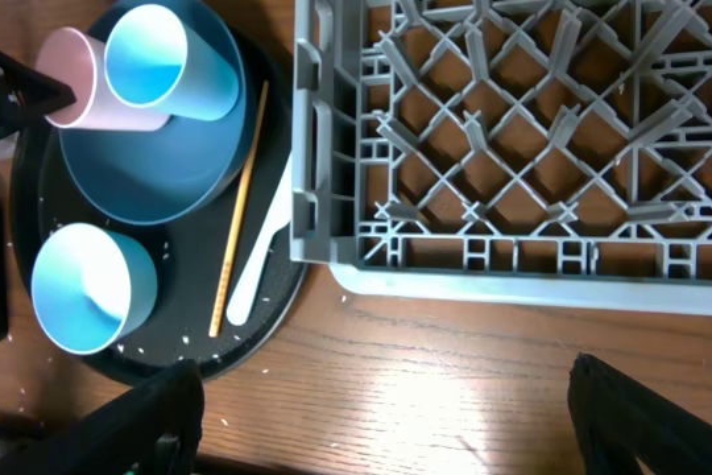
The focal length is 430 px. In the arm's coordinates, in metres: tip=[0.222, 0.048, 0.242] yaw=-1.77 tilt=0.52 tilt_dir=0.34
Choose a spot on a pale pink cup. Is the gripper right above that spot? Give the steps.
Pale pink cup: at (71, 57)
Going straight down, the gripper lands at: (470, 288)
Error right in the image ≈ -0.316 m
Error up in the image ≈ 0.180 m
Image right, in the arm's axes = (cos(yaw), sin(yaw)) = (cos(-1.77), sin(-1.77)) = (-0.198, -0.980)
Image up, in the arm's axes = (-sin(yaw), cos(yaw)) = (0.980, -0.198)
Move = error right * image right + error up * image up = -0.316 * (-0.198, -0.980) + 0.180 * (0.980, -0.198) = (0.239, 0.274) m
New position = tip + move = (0.222, 0.048) + (0.239, 0.274) = (0.461, 0.322) m
Length of the move = sqrt(0.239^2 + 0.274^2) = 0.364 m
Lined up (within 0.02 m)? 0.364 >= 0.02, so no
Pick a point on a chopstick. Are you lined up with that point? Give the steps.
Chopstick: at (264, 91)
Going straight down, the gripper lands at: (470, 288)
Error right in the image ≈ -0.183 m
Error up in the image ≈ 0.165 m
Image right, in the arm's axes = (cos(yaw), sin(yaw)) = (cos(-1.77), sin(-1.77)) = (-0.198, -0.980)
Image up, in the arm's axes = (-sin(yaw), cos(yaw)) = (0.980, -0.198)
Move = error right * image right + error up * image up = -0.183 * (-0.198, -0.980) + 0.165 * (0.980, -0.198) = (0.198, 0.147) m
New position = tip + move = (0.222, 0.048) + (0.198, 0.147) = (0.420, 0.195) m
Length of the move = sqrt(0.198^2 + 0.147^2) = 0.247 m
Lined up (within 0.02 m)? 0.247 >= 0.02, so no
